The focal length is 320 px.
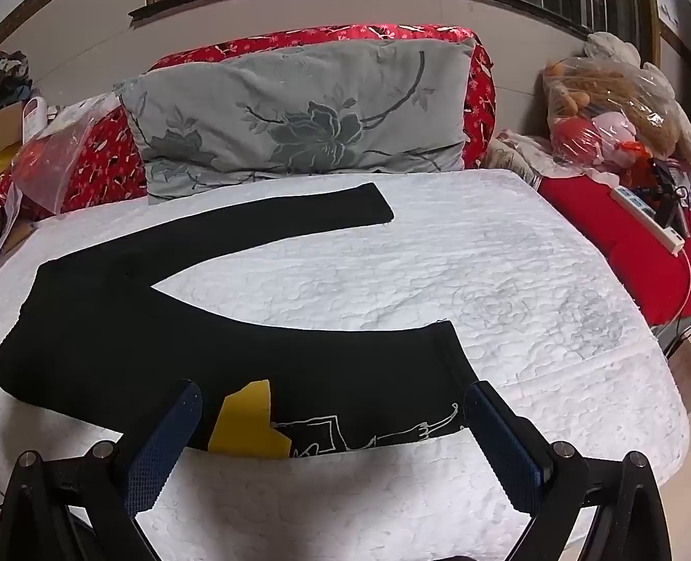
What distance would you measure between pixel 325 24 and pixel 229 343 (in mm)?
825

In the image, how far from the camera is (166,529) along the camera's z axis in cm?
14.2

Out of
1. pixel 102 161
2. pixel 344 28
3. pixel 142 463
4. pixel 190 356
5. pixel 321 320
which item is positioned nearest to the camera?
pixel 142 463

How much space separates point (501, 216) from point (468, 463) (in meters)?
0.37

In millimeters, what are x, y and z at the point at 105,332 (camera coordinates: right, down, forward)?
(-237, 50, 249)

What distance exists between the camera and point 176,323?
267 mm

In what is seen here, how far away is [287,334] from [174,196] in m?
0.45

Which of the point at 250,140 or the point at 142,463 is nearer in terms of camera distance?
the point at 142,463

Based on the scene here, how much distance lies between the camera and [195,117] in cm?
46.3

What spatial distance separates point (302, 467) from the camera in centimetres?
19.0

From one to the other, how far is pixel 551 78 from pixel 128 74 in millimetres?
1301

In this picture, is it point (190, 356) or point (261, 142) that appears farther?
point (261, 142)

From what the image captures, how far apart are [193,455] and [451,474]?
186mm

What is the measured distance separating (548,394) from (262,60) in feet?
1.99

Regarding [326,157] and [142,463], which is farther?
[326,157]

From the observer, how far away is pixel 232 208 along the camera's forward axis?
1.391ft

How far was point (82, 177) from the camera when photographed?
566 mm

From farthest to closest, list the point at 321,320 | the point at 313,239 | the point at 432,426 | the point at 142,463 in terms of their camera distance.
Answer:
the point at 313,239, the point at 321,320, the point at 432,426, the point at 142,463

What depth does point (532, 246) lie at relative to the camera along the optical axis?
0.38 m

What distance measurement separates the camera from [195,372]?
232 millimetres

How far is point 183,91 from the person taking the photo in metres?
0.43

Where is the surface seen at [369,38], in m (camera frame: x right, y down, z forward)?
(0.052, -0.468, 0.486)

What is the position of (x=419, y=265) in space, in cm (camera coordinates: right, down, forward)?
(8.3, -1.7, 35.2)
